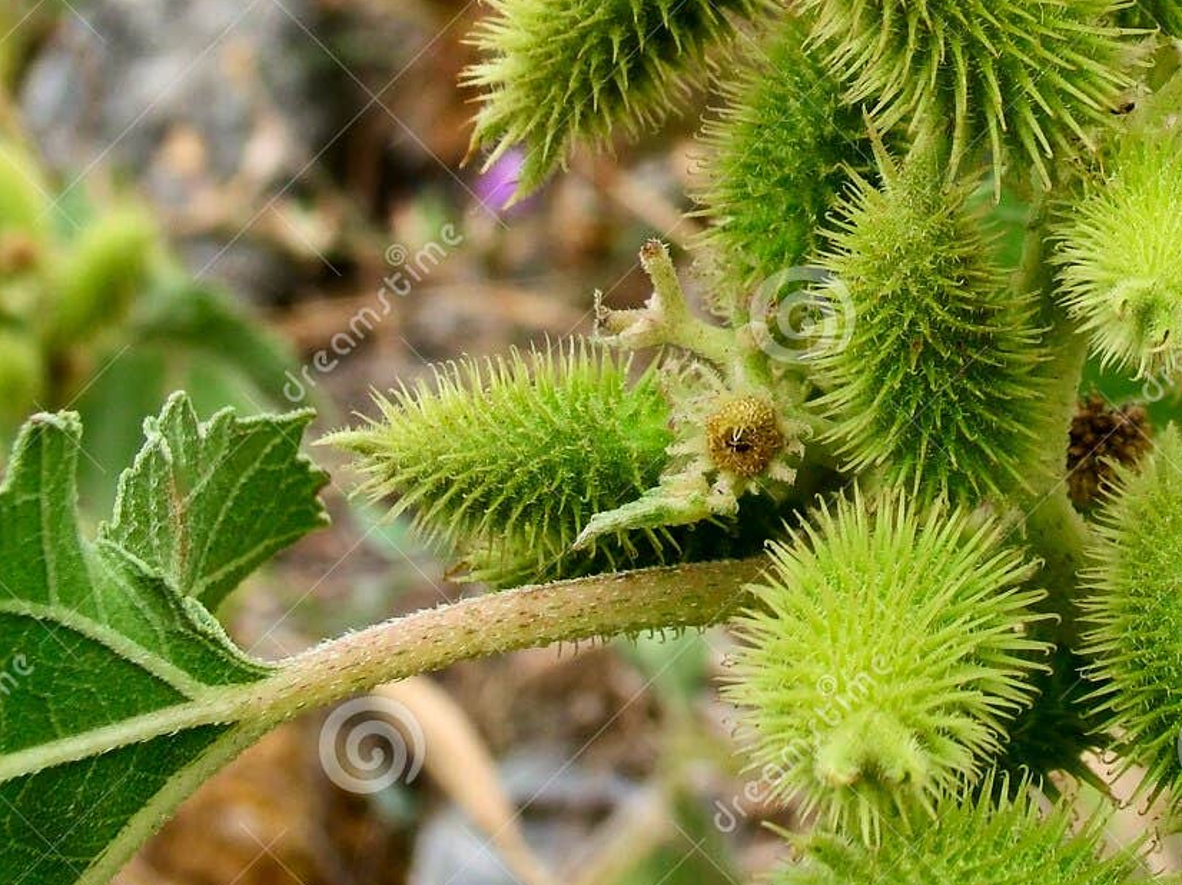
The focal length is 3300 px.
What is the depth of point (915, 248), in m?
0.16
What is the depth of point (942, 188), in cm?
16.7
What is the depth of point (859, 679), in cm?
15.5
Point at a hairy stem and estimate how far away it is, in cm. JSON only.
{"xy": [501, 632], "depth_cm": 16.8}
